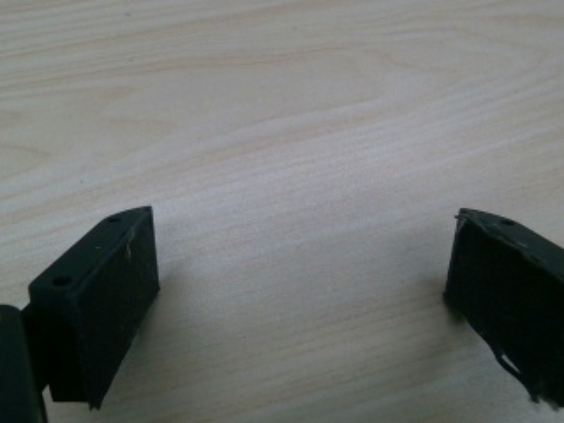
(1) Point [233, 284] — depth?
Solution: Estimated at 10.5 centimetres.
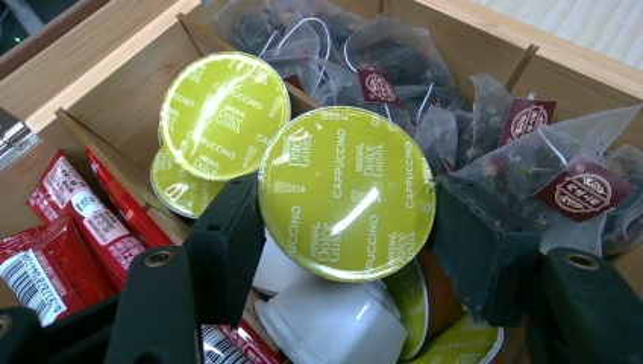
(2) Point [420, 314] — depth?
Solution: Estimated at 10.8 centimetres.
